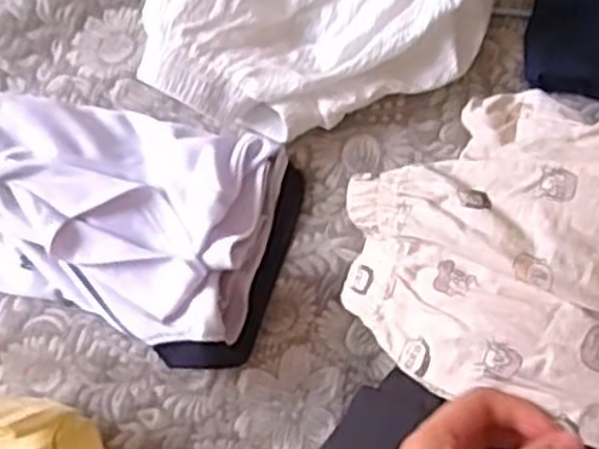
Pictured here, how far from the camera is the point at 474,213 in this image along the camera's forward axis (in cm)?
45.4

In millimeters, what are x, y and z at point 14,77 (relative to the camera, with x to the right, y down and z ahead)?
(-197, -105, 651)

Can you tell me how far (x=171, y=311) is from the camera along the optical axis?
1.812 feet

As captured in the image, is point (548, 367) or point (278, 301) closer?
point (548, 367)

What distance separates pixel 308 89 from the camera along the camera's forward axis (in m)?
0.581

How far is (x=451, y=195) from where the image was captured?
0.466 meters

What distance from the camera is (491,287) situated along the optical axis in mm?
442

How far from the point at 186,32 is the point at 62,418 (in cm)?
25.9

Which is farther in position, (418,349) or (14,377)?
(14,377)

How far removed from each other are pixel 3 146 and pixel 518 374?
0.392 metres

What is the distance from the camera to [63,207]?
1.938 feet

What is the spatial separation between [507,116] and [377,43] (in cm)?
11.1

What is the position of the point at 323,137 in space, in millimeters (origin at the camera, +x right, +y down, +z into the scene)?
(19, -62, 609)

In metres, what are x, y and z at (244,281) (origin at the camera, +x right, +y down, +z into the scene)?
(-0.034, 0.038, 0.578)

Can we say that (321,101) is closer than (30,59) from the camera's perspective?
Yes

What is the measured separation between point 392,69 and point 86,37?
0.225 metres

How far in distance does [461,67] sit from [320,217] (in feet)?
0.480

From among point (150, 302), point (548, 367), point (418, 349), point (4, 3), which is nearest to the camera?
point (548, 367)

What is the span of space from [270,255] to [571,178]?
0.740 ft

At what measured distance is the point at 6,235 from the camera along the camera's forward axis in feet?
1.991

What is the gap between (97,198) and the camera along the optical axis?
1.945 ft

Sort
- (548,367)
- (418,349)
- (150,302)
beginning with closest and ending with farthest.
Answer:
1. (548,367)
2. (418,349)
3. (150,302)

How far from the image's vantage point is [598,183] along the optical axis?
0.433 meters
